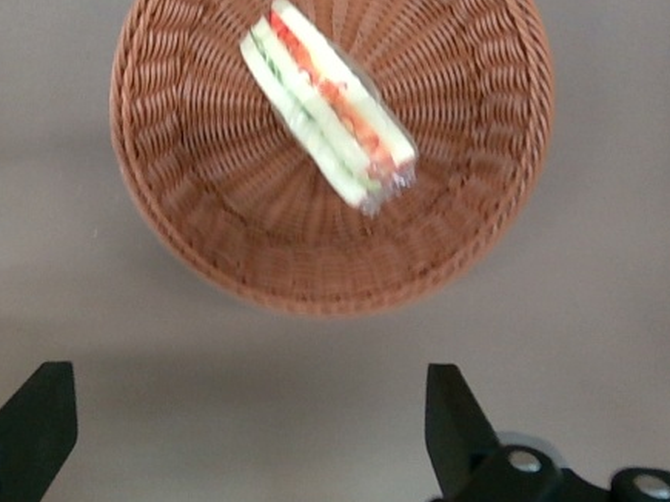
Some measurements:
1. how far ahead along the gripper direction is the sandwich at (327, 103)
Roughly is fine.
Roughly 20 centimetres.
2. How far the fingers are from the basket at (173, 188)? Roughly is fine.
The gap is 28 centimetres.
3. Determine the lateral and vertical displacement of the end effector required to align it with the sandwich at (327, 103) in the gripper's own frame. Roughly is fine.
Shift 3 centimetres to the right and 6 centimetres up.
